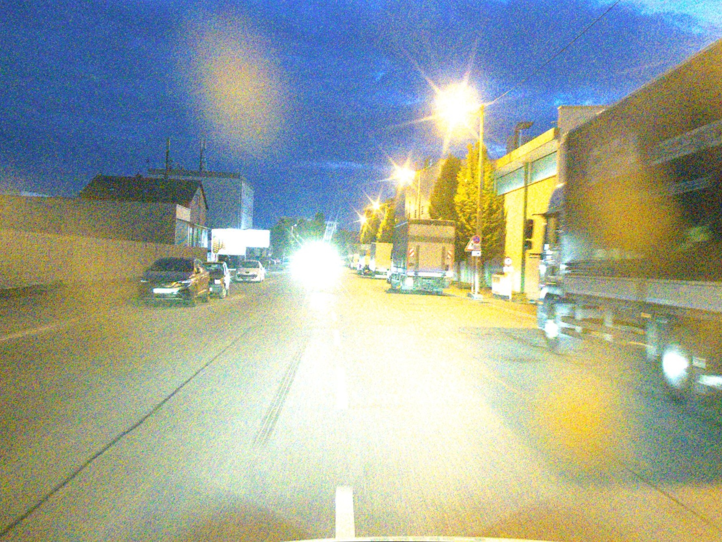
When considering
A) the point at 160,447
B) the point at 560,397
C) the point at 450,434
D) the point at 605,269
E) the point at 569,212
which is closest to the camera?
the point at 160,447

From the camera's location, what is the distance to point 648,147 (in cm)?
923

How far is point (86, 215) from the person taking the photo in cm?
6576

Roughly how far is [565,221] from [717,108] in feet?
20.3

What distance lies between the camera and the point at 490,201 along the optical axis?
43643 mm

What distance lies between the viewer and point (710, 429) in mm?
6913

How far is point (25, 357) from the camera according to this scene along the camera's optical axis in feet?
39.0

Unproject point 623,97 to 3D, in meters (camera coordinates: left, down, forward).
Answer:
(-3.72, -2.34, 10.15)

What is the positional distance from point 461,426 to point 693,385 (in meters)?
2.99

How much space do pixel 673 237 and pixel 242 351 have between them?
7.39 m

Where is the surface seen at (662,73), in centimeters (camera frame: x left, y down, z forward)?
(-374, -233, 888)

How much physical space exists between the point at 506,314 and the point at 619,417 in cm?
1618

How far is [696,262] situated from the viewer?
25.6 feet

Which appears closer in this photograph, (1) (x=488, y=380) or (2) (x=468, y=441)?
(2) (x=468, y=441)

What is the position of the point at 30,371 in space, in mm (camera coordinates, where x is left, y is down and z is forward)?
(4662, 1356, 10489)

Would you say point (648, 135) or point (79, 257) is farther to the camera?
point (79, 257)

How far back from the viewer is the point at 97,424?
7.15m

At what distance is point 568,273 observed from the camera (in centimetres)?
1282

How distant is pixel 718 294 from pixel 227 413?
5236 millimetres

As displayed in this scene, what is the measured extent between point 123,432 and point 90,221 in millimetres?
63165

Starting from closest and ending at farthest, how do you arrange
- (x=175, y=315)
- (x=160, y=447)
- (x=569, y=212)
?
1. (x=160, y=447)
2. (x=569, y=212)
3. (x=175, y=315)

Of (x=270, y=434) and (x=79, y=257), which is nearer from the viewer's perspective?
(x=270, y=434)

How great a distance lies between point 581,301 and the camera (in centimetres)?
1323
